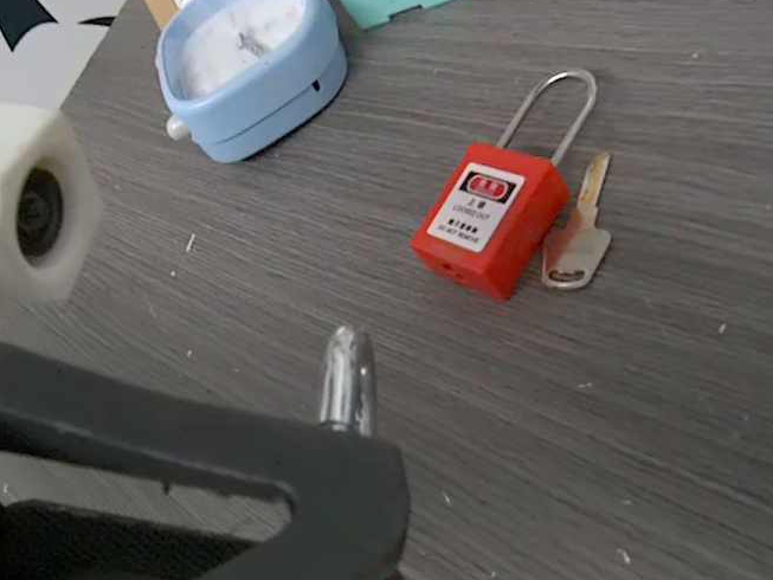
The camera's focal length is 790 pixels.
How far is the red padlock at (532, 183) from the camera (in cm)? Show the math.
Actual size ≈ 4.1 cm
Edges: (471, 147), (566, 204)
Apparent size = √((566 - 471)² + (204 - 147)²) = 111 px
Distance = focal length × actual size / apparent size = 790 × 4.1 / 111 = 29.2 cm
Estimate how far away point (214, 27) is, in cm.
42.5
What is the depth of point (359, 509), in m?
0.10
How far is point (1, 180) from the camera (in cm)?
15.0
